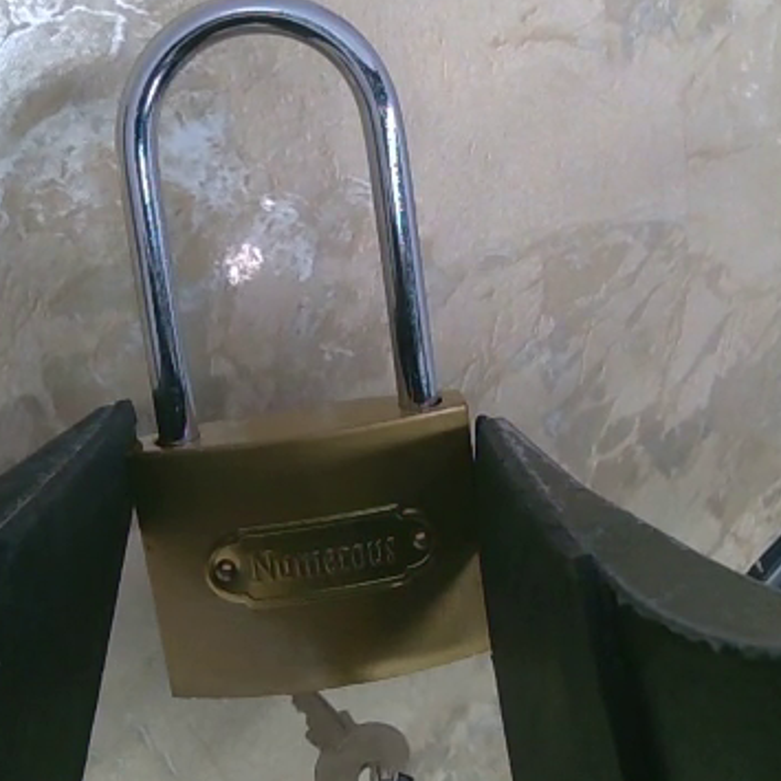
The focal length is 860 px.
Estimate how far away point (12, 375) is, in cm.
16.4
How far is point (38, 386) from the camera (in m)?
0.168
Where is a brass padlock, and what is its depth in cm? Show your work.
Pixel: (309, 540)
Endpoints: (147, 353), (428, 331)
Apparent size = √((428 - 147)² + (353 - 331)²) = 282 px
True size ≈ 4.6 cm
Depth = focal length · true size / apparent size = 860 · 4.6 / 282 = 14.0 cm
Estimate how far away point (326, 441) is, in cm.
13.6
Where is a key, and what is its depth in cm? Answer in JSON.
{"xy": [353, 749], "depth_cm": 16.6}
